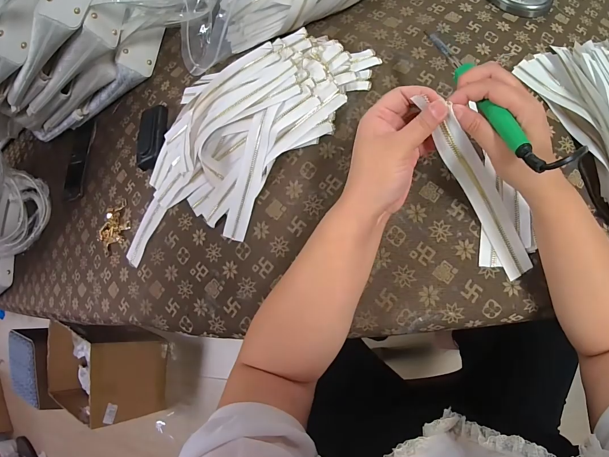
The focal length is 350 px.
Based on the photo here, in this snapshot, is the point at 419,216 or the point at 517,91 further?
the point at 419,216

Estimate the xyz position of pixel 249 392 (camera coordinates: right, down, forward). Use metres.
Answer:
(-0.058, 0.156, 0.311)

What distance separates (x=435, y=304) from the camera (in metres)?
0.345

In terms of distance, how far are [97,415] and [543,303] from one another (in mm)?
1310

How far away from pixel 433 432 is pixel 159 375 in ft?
4.392

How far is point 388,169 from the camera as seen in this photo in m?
0.272

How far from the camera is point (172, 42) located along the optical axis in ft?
1.910

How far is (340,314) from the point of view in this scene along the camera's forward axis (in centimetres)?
32.5

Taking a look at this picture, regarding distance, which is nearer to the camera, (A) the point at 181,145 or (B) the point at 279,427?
(B) the point at 279,427

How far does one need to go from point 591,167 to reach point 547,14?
27.9cm

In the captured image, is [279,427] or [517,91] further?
[279,427]

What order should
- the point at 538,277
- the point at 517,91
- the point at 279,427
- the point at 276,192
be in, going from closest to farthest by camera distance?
the point at 517,91 → the point at 279,427 → the point at 538,277 → the point at 276,192

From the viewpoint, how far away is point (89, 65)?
1.549ft

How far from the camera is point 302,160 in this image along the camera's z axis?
432 mm

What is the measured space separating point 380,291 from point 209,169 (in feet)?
0.881

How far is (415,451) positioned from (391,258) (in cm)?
20.5

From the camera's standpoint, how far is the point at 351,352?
0.593 meters

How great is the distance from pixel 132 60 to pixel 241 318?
50.0cm

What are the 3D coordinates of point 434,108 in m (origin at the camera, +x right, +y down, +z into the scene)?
(0.104, -0.099, 0.260)

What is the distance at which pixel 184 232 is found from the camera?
466 mm

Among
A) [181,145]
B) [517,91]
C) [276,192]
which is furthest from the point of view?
[181,145]

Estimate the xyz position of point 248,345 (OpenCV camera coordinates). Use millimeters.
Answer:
(-61, 121, 348)

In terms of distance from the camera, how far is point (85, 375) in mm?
1133
